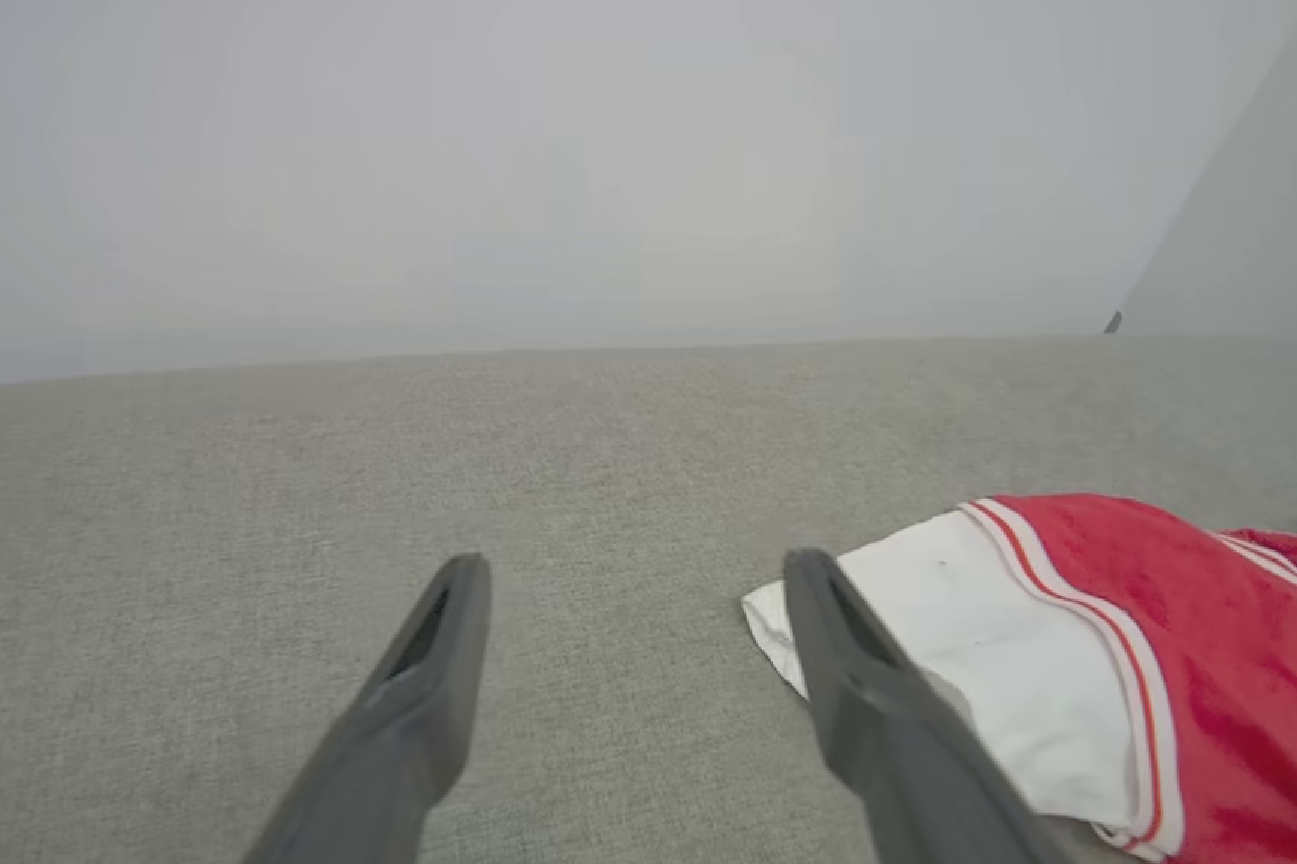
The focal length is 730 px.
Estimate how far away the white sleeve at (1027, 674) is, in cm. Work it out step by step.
Real span ~ 12.7 cm
Edges: (908, 527), (1134, 806)
Span in pixels = sqrt((1134 - 908)**2 + (806 - 527)**2) = 359 px
Distance from the camera = focal length * real span / span in pixels = 730 * 12.7 / 359 = 25.8 cm
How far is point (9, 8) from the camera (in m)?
0.337
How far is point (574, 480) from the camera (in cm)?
31.8
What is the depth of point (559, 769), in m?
0.223
